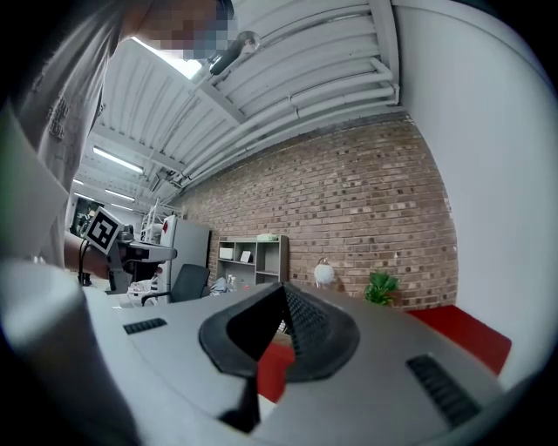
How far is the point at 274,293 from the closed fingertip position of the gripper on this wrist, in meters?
0.015

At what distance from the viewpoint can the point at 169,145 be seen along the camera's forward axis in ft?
6.150

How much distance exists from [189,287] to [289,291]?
1.438 meters

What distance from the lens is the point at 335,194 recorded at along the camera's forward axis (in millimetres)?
1088

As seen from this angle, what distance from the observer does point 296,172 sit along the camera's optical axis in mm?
1347

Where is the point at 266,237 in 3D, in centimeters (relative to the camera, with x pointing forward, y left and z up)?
(120.0, 15.4, -16.1)

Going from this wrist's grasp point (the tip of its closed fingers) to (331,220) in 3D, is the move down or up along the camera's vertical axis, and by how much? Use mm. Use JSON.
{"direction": "up", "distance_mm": 47}

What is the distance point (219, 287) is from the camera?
1.134 metres

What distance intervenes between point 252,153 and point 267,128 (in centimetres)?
56.2

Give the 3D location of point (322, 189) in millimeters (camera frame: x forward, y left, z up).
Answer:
(1161, -359, 281)

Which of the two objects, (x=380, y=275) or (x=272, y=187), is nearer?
(x=380, y=275)

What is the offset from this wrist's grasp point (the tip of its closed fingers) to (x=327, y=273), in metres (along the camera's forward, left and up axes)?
(0.675, -0.290, -0.292)

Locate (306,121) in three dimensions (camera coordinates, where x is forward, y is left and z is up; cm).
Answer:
(125.2, -26.0, 110.1)

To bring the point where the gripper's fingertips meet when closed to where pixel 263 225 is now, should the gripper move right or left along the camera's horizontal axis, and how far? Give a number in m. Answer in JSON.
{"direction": "left", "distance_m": 0.201}

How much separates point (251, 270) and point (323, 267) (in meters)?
0.828

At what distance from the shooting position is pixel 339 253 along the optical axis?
0.968 metres

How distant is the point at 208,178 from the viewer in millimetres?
2408

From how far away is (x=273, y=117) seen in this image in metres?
1.409

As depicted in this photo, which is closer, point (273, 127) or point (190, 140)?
point (273, 127)

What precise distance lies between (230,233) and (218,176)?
1.221 meters

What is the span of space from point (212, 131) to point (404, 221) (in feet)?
8.912

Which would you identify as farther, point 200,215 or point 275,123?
point 200,215

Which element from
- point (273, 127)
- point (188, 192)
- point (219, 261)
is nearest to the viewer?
point (273, 127)

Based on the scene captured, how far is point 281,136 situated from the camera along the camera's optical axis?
1.535m

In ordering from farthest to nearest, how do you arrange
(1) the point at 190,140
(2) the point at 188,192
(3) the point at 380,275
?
(2) the point at 188,192
(1) the point at 190,140
(3) the point at 380,275

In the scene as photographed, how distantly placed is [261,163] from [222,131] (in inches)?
38.21

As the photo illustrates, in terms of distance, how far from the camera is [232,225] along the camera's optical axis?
1670mm
